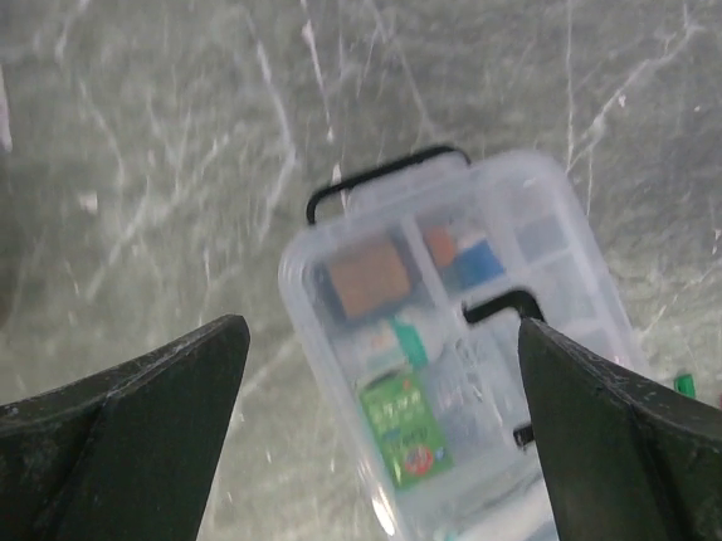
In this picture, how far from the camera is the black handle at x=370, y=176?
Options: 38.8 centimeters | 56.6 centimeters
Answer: 38.8 centimeters
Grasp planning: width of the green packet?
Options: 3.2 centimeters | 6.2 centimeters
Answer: 3.2 centimeters
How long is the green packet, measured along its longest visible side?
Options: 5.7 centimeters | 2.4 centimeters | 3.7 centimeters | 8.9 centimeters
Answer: 5.7 centimeters
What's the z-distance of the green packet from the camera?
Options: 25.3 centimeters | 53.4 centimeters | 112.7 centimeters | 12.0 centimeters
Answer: 25.3 centimeters
